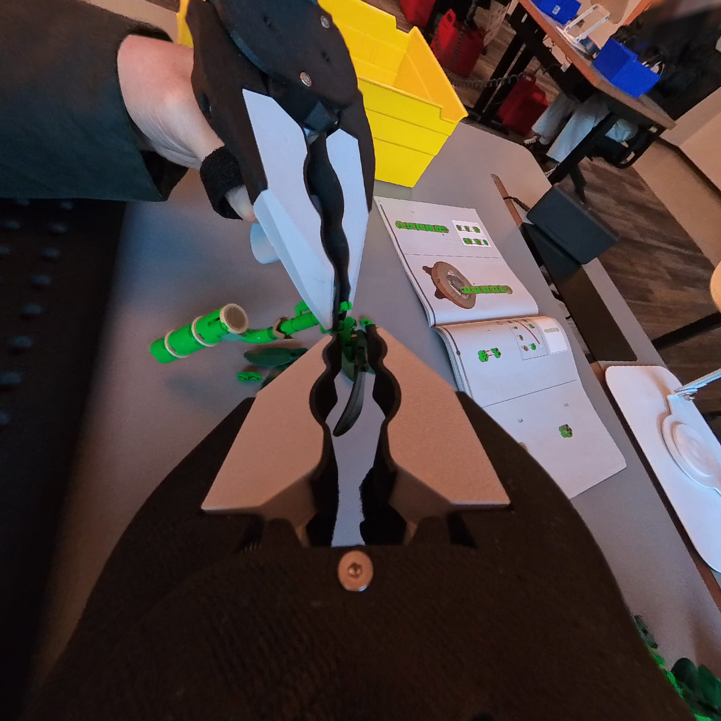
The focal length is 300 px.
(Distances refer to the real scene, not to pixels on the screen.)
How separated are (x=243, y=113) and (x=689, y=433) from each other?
21.70 inches

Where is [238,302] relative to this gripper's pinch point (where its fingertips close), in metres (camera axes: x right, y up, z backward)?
(-0.099, 0.035, -0.096)

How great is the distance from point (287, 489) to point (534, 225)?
595 mm

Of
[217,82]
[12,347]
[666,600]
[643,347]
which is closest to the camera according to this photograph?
[217,82]

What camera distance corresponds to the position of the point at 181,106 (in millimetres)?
146

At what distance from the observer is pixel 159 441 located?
0.187m

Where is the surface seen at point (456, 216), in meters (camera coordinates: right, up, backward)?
(0.137, 0.206, -0.432)

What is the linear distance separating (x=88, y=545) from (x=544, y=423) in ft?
1.195

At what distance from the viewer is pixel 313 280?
14.0cm

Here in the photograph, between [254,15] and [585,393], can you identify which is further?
[585,393]

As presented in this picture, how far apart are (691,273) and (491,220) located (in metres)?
3.838

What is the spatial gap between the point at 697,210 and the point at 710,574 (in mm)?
6005

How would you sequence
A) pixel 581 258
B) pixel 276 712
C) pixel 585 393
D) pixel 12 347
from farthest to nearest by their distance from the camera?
pixel 581 258 → pixel 585 393 → pixel 12 347 → pixel 276 712

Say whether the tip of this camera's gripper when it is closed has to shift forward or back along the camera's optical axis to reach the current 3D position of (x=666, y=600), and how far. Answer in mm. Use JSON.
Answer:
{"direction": "forward", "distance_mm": 113}

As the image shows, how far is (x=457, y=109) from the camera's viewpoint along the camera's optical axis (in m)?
0.346

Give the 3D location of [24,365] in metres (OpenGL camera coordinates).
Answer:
(-0.181, -0.003, -0.163)

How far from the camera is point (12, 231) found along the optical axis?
192 mm

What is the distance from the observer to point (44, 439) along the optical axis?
0.509ft

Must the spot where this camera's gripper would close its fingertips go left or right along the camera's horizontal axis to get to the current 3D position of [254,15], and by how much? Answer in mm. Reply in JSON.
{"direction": "left", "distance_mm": 42}

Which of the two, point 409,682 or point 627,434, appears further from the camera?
point 627,434

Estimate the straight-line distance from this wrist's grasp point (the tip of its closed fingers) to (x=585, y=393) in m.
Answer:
0.334

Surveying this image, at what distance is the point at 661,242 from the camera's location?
2.959 m

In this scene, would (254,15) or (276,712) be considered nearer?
(276,712)

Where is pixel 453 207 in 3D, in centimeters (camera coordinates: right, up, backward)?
(13.6, 22.4, -44.2)

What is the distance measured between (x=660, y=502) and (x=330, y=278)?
41.8cm

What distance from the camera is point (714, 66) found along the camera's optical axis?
179.7 cm

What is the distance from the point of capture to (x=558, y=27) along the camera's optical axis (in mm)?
1744
